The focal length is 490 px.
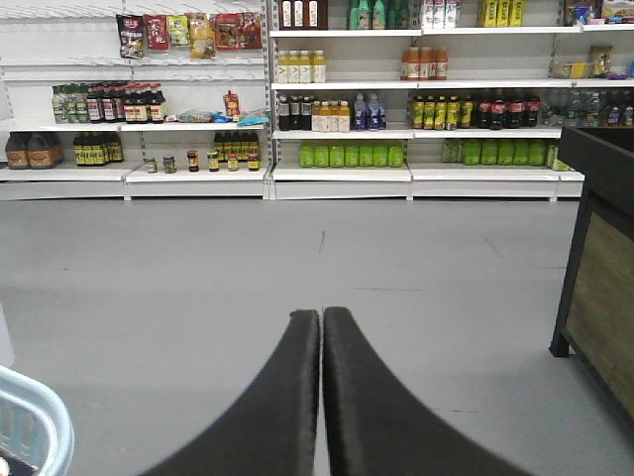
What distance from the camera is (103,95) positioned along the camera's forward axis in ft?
10.35

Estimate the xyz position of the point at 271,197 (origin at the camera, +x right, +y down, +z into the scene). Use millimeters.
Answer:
(-284, -158, 3180)

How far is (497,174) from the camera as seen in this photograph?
3.12 meters

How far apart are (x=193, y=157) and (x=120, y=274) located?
3.835 ft

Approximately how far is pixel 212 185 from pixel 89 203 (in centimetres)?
78.7

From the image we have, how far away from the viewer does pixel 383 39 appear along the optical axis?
3.16 m

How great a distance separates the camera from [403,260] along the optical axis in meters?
2.34

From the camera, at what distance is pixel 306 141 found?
3.29 m

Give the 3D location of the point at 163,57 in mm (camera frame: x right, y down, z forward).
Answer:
(-998, -1088, 3248)

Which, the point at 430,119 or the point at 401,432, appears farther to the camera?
the point at 430,119

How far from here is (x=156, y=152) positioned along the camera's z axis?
3470 millimetres

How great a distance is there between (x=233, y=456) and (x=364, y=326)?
5.937 ft

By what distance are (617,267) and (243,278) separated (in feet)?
4.71

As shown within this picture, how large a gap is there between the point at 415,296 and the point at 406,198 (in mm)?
1216

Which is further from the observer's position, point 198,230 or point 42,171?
point 42,171

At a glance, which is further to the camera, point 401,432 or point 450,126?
point 450,126

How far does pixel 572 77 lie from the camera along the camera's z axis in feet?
10.09

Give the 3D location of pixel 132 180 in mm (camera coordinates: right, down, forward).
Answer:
(-1174, -264, 3156)

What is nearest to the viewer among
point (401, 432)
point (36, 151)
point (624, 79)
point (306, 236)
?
point (401, 432)

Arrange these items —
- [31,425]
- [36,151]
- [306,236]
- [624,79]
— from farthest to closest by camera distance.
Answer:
[36,151] > [624,79] > [306,236] > [31,425]

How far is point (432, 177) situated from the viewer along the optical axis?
3.10m

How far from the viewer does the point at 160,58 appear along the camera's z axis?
10.662 ft

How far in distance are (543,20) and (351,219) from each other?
175.3 cm
